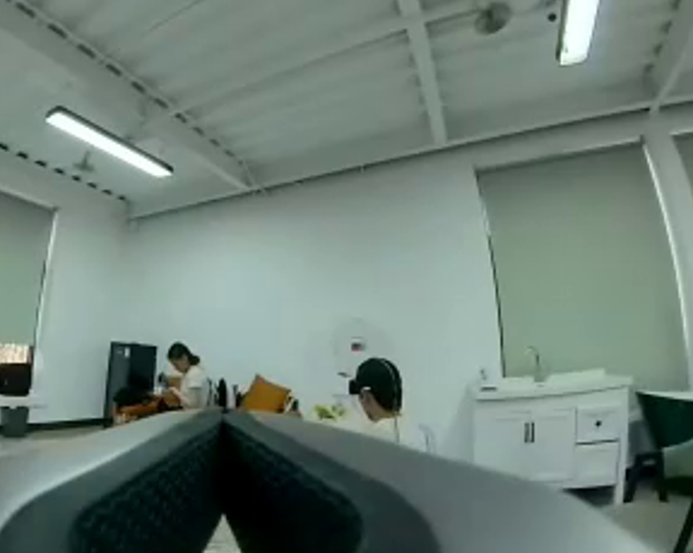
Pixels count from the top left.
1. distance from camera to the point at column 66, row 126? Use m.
1.70 m
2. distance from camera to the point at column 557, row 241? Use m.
2.84 m
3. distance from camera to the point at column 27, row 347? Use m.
2.74 m
